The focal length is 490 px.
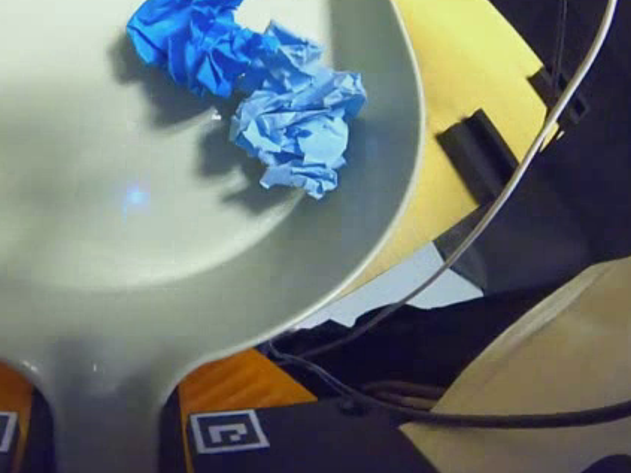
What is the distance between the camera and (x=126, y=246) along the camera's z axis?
5.29 inches

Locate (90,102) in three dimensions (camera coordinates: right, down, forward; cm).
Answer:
(-6.8, -4.7, 12.7)

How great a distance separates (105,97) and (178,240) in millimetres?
56

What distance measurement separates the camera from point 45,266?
12.2 cm

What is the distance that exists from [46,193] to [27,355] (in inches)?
2.29

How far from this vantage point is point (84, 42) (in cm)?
12.2

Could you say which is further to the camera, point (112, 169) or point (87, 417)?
point (112, 169)

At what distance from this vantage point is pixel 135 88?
0.133m

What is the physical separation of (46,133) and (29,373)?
83 mm

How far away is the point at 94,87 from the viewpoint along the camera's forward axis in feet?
0.416

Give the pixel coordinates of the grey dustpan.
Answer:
(44,193)

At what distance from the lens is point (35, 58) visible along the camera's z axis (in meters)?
0.116

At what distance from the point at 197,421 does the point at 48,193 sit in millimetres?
91

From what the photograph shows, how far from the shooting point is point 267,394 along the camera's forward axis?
0.347 ft

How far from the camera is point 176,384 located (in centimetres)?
10.3

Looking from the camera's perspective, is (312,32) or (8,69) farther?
(312,32)

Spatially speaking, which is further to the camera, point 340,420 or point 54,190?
point 54,190

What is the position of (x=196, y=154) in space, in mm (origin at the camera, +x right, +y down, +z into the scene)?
(-38, -30, 144)
